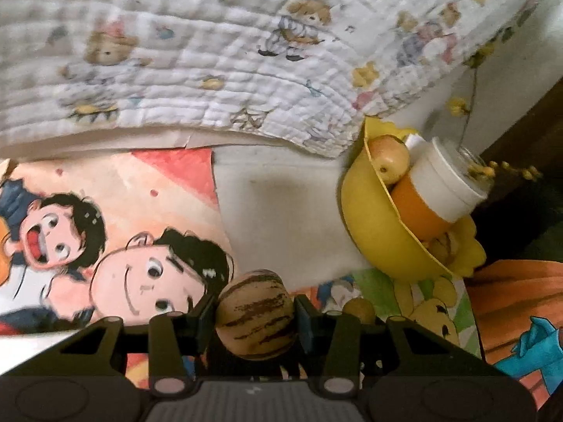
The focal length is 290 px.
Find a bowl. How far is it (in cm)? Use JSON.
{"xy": [375, 227], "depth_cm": 27.5}
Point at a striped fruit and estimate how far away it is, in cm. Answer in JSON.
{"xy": [254, 315], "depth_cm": 13.4}
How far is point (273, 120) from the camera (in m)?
0.235
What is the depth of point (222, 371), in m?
0.205
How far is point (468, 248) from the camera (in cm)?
29.4
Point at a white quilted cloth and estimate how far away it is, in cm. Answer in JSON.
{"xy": [287, 50], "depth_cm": 17.4}
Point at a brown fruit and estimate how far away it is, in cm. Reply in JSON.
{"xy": [388, 152], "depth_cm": 28.0}
